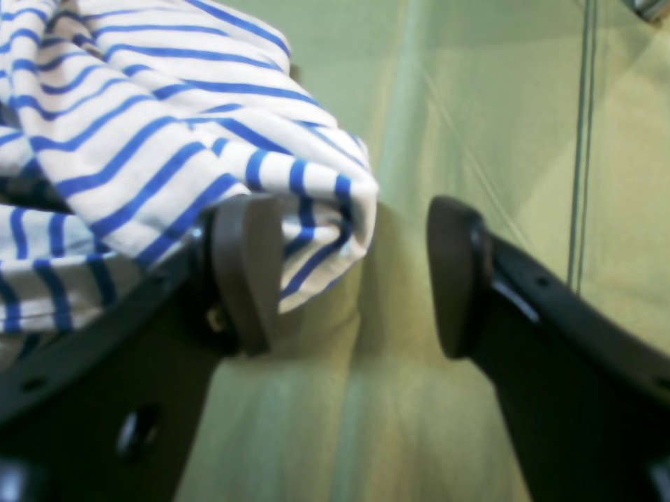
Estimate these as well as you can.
1. What's the depth to the surface at (407, 454)? I need it in m.
about 0.200 m
2. Would you say the surface at (304, 438) sits under 0.4 m away from the camera? Yes or no?
yes
3. Let me check the distance from the surface at (386, 430) to the surface at (474, 277). I need it in m.
about 0.149 m
4. How do the surface at (423, 28) and the surface at (386, 430) compare, which is closer to the camera?
the surface at (386, 430)
